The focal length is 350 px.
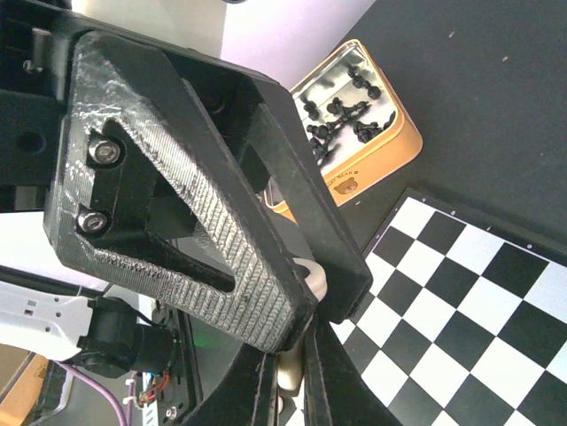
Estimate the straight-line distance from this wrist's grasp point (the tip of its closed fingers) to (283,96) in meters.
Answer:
0.077

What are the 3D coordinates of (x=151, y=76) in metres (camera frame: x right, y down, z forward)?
(-0.030, -0.032, 0.079)

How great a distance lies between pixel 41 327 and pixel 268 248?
0.418m

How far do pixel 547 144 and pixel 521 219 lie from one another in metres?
0.069

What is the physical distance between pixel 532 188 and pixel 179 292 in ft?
0.988

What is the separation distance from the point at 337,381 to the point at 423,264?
0.264 meters

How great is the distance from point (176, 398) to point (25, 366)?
1.633 ft

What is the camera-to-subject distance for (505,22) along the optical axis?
1.179ft

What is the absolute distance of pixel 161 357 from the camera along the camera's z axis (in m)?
0.480

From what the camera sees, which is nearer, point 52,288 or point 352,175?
point 352,175

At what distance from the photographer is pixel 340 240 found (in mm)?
89

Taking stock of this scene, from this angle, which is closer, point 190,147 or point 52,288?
point 190,147

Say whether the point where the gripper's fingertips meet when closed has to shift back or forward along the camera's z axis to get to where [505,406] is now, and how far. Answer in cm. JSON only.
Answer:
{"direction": "forward", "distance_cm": 12.6}

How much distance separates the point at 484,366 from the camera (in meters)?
0.237

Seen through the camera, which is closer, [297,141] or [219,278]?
[219,278]

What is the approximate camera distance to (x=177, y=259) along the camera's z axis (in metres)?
0.091

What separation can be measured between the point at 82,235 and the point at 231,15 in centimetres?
56.8

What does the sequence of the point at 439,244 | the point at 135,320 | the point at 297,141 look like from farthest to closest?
the point at 135,320, the point at 439,244, the point at 297,141

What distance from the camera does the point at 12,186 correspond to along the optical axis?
10.1 centimetres

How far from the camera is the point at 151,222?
125 mm

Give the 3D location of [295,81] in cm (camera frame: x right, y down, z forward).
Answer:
(2.9, -25.2, 65.7)

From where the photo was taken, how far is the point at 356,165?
36.6 centimetres

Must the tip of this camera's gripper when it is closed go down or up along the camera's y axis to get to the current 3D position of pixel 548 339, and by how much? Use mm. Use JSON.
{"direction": "down", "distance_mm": 47}

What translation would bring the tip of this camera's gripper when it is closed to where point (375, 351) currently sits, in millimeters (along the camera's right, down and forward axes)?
(79, 84, 200)

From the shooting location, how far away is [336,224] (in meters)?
0.090

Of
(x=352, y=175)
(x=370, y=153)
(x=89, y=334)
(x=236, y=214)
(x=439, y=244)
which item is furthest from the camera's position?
(x=89, y=334)

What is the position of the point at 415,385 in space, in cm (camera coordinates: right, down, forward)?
(10.4, 13.1, 26.2)
